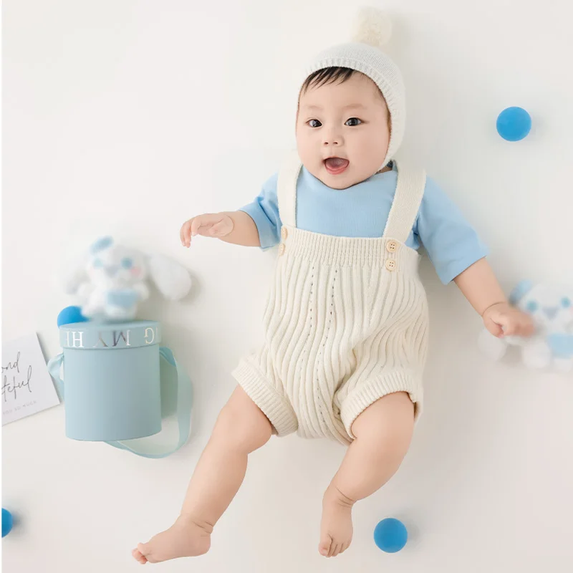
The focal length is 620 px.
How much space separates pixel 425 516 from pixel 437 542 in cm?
5

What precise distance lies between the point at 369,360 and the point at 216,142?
52 centimetres

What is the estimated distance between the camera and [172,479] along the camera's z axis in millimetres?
1212

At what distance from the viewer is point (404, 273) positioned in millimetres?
1030

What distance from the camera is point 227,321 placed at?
120 cm

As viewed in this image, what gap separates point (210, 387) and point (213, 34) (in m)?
0.68

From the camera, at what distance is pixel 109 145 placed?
1259 millimetres

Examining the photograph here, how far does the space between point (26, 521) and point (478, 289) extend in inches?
39.3

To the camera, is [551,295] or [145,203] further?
[145,203]

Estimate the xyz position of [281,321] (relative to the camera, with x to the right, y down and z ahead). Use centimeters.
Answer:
(-1, 6, 104)

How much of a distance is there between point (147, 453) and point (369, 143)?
73cm

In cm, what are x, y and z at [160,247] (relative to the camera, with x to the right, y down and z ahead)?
(-25, -8, 123)

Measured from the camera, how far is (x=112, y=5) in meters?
1.25

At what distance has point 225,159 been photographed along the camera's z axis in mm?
1201

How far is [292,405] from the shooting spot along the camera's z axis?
1.03 meters

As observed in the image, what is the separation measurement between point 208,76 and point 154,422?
0.67 metres

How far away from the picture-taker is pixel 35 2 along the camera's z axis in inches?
50.6

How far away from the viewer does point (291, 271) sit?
105 centimetres

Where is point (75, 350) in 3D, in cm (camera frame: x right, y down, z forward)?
(-38, 11, 111)

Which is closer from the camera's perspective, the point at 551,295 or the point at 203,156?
the point at 551,295

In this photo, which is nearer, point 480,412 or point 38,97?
point 480,412
